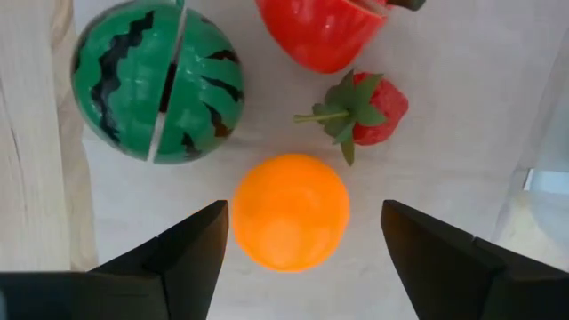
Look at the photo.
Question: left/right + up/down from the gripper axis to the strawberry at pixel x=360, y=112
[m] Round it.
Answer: 0.02 m to the right / 0.03 m up

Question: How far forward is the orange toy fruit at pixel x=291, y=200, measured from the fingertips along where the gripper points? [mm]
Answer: approx. 9 mm

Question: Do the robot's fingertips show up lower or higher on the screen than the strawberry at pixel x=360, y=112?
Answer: lower

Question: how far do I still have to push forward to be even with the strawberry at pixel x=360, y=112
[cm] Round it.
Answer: approx. 2 cm

